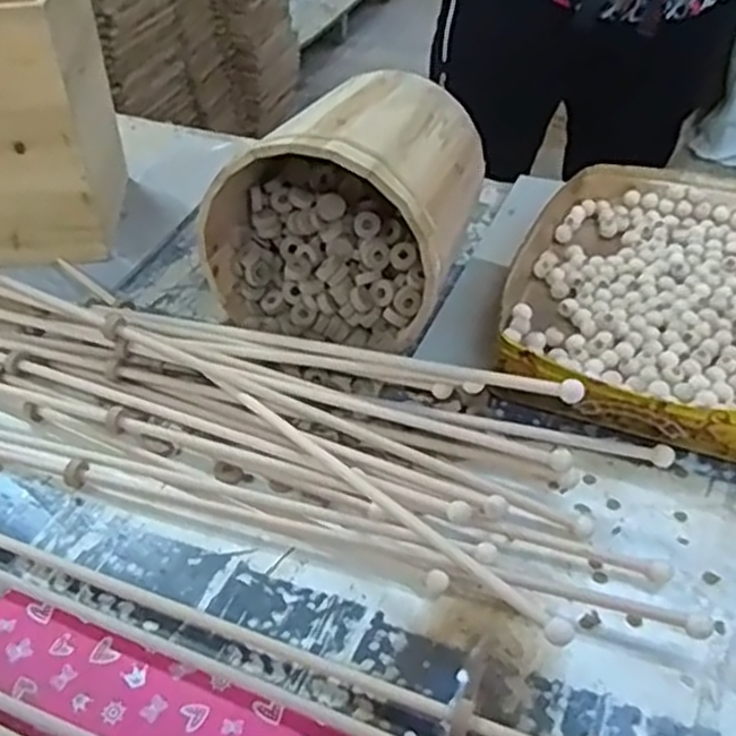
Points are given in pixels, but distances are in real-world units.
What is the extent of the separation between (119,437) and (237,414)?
0.370 feet

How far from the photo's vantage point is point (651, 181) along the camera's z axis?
924 mm

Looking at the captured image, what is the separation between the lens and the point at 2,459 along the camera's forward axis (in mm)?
699

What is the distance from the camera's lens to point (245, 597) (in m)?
0.60

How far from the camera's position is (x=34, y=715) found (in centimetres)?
52.1

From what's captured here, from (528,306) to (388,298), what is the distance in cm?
14.6

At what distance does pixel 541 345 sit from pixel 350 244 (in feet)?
0.68

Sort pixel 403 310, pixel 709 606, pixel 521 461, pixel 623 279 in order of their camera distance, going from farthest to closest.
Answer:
1. pixel 623 279
2. pixel 403 310
3. pixel 521 461
4. pixel 709 606

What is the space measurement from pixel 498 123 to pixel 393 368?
21.26 inches

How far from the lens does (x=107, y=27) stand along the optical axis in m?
1.47

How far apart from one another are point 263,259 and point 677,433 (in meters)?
0.41

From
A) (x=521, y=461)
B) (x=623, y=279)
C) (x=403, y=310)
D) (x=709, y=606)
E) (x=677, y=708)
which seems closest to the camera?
(x=677, y=708)

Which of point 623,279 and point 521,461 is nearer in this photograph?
point 521,461

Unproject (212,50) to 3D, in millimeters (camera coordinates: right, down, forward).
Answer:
(-361, -727, 1856)

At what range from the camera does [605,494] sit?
670mm

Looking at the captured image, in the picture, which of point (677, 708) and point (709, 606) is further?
point (709, 606)

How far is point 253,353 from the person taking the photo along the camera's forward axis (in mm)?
736

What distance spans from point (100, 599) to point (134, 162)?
0.68 m

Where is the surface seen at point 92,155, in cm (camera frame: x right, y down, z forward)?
(-30.1, -23.1, 86.1)

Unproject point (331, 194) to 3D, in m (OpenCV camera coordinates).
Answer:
(-0.037, -0.167, 0.779)

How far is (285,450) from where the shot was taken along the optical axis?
0.68 meters

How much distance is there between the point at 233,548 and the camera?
24.76 inches

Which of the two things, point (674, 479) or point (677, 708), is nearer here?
point (677, 708)
